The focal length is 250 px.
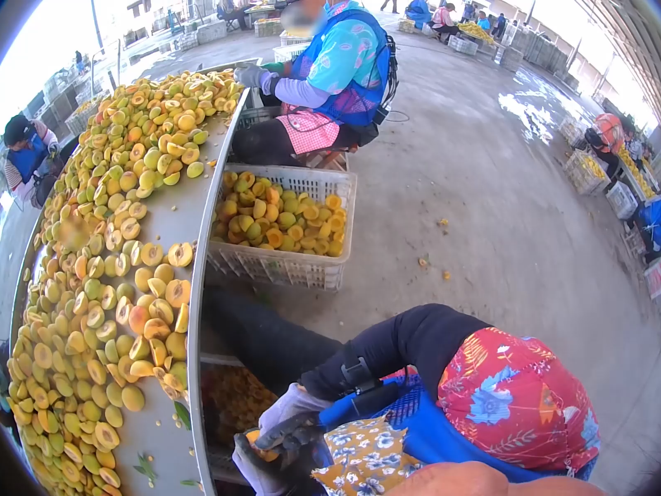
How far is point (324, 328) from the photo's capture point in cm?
87.3

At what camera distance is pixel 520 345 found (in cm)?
14.8

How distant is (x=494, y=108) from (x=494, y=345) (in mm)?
2766

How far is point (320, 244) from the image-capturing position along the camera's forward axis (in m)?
0.919

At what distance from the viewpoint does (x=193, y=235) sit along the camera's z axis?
576mm

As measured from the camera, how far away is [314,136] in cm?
82.5

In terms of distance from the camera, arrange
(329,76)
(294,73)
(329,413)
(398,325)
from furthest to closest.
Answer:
(294,73) > (329,76) > (329,413) > (398,325)

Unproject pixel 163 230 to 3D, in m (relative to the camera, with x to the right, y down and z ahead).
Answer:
(-0.462, -0.047, 0.587)

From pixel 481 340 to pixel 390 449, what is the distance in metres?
0.127

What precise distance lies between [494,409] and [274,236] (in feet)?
2.577

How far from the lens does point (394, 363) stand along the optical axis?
1.034 ft

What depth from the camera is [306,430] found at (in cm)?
30.3

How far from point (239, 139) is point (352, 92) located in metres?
0.429

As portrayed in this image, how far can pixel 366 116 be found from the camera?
86.2 centimetres

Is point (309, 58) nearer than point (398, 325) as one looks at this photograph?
No

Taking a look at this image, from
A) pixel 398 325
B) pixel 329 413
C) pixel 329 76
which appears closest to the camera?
pixel 398 325

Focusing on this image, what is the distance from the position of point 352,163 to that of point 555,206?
4.794 feet

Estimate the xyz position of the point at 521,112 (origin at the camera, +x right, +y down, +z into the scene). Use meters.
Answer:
(2.240, -1.609, 2.031)

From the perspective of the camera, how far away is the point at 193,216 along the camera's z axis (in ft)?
1.974

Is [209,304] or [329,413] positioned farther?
[209,304]

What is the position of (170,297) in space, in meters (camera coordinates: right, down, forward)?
(-0.345, 0.106, 0.459)

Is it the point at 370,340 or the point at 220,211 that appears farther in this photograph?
the point at 220,211

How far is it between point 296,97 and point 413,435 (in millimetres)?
868
